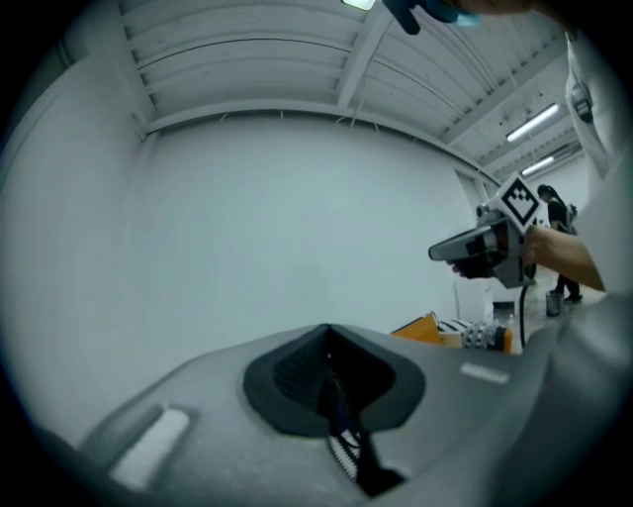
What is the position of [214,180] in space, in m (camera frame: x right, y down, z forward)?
(-0.911, -0.619, 1.050)

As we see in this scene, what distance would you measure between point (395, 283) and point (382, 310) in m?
0.272

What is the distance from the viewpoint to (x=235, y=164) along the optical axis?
1.135 metres

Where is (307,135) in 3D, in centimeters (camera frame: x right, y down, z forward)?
(-15.0, -132.7, 142.6)

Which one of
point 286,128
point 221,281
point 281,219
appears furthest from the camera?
point 286,128

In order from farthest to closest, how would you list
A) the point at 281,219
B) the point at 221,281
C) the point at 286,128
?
the point at 286,128, the point at 281,219, the point at 221,281

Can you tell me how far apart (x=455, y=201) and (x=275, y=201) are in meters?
2.696

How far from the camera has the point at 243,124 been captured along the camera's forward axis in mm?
1264

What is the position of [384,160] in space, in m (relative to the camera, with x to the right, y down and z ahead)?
(0.802, -1.156, 1.622)

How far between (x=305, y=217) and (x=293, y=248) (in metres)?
0.278

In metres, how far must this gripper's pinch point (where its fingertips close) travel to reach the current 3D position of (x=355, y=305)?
1.096

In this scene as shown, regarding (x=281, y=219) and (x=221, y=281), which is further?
(x=281, y=219)

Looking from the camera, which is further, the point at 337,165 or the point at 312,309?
the point at 337,165

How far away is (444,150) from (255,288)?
4.235m

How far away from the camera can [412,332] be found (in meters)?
1.072

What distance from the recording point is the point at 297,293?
1.033 metres

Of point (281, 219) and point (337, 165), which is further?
point (337, 165)

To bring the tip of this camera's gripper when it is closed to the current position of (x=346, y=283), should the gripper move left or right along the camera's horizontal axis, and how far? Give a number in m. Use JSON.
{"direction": "right", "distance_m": 0.197}

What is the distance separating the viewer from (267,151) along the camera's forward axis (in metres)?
1.251

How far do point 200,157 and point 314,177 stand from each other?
3.708 ft

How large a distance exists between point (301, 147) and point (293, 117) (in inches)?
23.74

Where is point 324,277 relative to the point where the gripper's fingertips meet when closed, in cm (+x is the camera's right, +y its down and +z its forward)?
(2.6, 13.5, 100.2)

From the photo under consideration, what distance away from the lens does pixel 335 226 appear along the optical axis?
4.060ft

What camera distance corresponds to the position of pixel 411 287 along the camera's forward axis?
1285 mm

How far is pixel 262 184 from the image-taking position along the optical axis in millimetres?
1160

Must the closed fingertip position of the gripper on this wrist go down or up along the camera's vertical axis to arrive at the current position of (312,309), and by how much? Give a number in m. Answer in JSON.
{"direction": "down", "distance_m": 0.353}

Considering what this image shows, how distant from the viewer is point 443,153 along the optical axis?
7.384 ft
